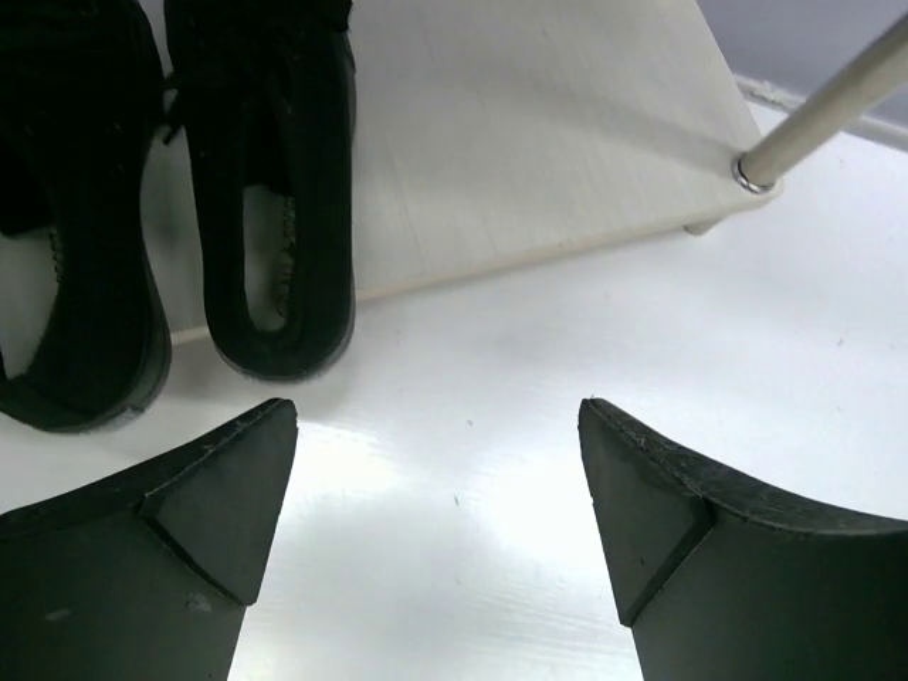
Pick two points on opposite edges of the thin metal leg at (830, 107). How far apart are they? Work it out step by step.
True span ≈ 2.6 cm
Edge pixels: (816, 90), (847, 127)
Apparent span = √((847 − 816)² + (127 − 90)²) = 48 px
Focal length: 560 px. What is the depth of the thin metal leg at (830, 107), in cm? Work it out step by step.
Distance = focal length × true span / apparent span = 560 × 2.6 / 48 = 30.3 cm
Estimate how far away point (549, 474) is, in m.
0.337
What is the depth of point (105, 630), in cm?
7.2
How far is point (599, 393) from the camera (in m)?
0.357
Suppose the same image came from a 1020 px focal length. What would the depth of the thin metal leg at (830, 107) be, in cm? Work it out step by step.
Distance = focal length × true span / apparent span = 1020 × 2.6 / 48 = 55.2 cm
